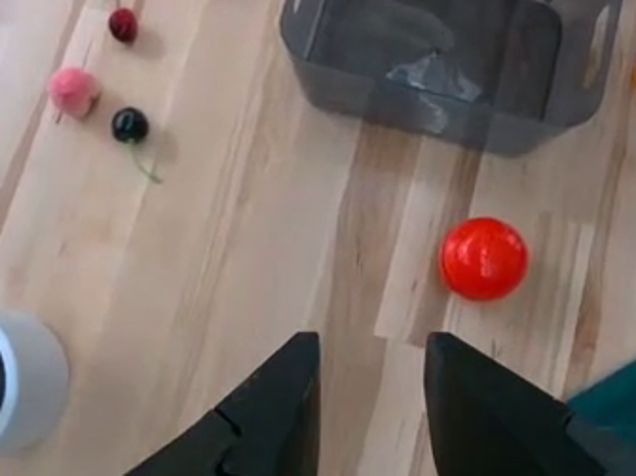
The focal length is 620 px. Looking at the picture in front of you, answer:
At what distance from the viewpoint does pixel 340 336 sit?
0.413 meters

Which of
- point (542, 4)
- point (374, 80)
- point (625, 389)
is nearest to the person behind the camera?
point (374, 80)

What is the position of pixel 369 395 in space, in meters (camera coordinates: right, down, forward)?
(0.034, 0.105, 0.405)

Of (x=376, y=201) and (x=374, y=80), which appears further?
(x=376, y=201)

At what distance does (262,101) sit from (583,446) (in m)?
0.406

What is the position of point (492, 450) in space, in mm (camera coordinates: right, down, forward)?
(22, 26, 74)

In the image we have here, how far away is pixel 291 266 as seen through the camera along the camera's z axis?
423 millimetres

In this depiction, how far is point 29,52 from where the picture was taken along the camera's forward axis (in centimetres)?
45.4

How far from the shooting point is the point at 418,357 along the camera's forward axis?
410mm

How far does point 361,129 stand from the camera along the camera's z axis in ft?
1.449

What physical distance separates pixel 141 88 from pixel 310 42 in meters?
0.126

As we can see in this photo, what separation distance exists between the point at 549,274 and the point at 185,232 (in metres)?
0.253

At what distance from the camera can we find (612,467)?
60 mm

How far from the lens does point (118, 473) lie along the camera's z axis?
0.396 metres

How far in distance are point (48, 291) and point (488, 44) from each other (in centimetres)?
35.9

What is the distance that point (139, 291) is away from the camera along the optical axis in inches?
16.51

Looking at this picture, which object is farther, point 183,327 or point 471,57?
point 471,57

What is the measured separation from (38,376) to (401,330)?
0.229 m

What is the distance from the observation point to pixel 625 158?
17.24 inches

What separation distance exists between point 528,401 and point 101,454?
381mm

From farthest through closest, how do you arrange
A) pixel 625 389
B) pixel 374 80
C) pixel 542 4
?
pixel 542 4
pixel 625 389
pixel 374 80

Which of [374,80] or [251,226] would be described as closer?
[374,80]

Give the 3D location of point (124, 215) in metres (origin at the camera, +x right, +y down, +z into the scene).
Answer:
(-0.134, -0.016, 0.430)
